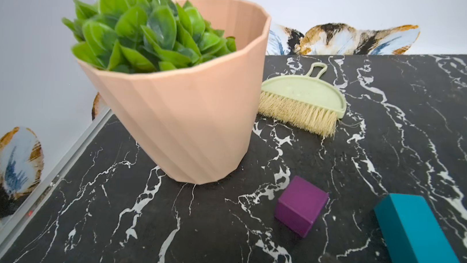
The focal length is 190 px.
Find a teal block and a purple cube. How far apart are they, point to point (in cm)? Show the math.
Teal block: at (415, 234), depth ≈ 13.4 cm
Purple cube: at (300, 206), depth ≈ 14.7 cm
Gap across the image ≈ 7.6 cm
Depth gap = 14.7 - 13.4 = 1.3 cm
Total distance = √(gap across the image² + depth gap²) = √(7.6² + 1.3²) = 7.7 cm
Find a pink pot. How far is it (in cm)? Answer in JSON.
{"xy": [185, 123], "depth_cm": 12.3}
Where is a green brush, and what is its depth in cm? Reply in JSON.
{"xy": [302, 104], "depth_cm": 25.4}
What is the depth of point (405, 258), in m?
0.13
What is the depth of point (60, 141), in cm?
30.1
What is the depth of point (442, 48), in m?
0.34
